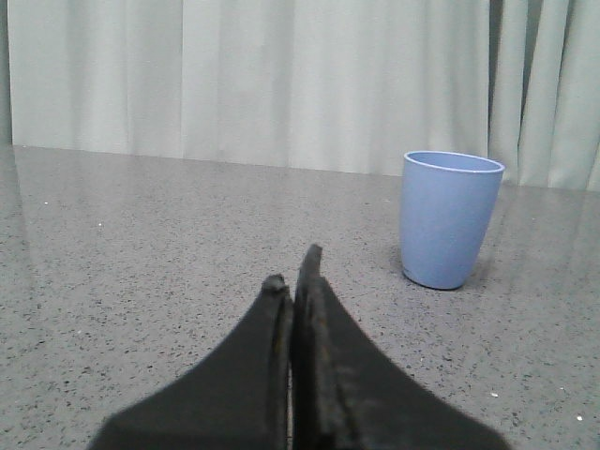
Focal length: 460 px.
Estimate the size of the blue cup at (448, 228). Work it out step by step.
Physical span ≈ 12.0 cm
Endpoints: (444, 289), (455, 153)
Span in the image = sqrt((455 - 444)^2 + (289 - 153)^2) = 136 px
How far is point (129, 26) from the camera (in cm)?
73.3
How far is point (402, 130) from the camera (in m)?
0.77
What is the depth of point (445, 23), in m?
0.72
